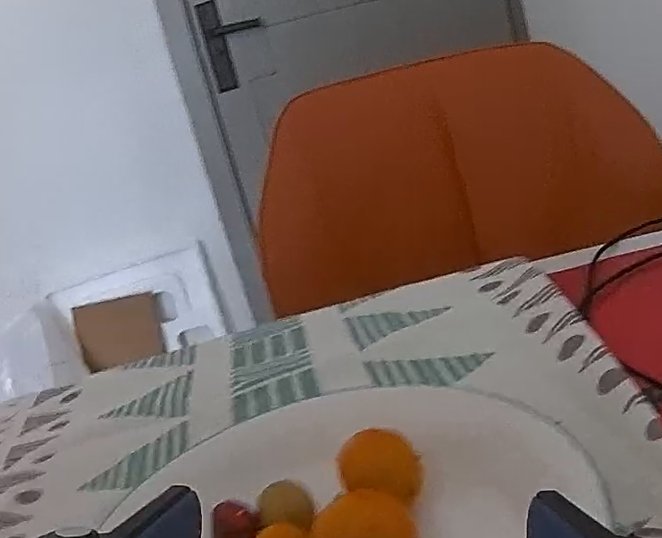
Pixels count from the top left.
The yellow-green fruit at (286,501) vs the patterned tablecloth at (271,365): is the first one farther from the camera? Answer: No
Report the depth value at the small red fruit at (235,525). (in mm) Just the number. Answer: 261
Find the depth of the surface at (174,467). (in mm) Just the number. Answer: 295
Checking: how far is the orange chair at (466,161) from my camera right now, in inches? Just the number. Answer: 30.1
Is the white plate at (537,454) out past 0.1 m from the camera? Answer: Yes
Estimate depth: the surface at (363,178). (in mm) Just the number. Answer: 736
